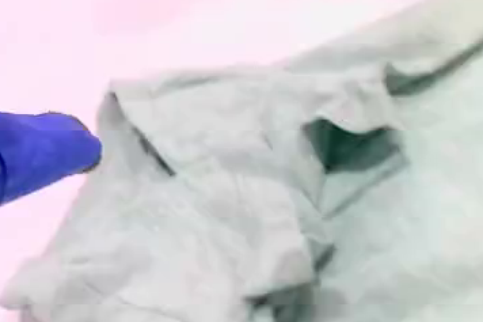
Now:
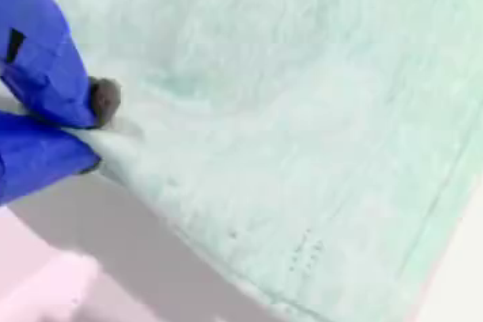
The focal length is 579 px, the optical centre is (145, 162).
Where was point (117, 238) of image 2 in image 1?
out of view
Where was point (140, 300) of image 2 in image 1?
out of view
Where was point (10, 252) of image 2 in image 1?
out of view
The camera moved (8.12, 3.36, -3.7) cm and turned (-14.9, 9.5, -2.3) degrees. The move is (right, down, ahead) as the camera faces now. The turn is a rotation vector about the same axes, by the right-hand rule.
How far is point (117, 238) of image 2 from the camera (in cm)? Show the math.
In image 1: out of view, so can't triangulate
Estimated depth ≈ 15.8 cm
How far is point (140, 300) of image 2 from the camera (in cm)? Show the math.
In image 1: out of view, so can't triangulate
Estimated depth ≈ 15.2 cm
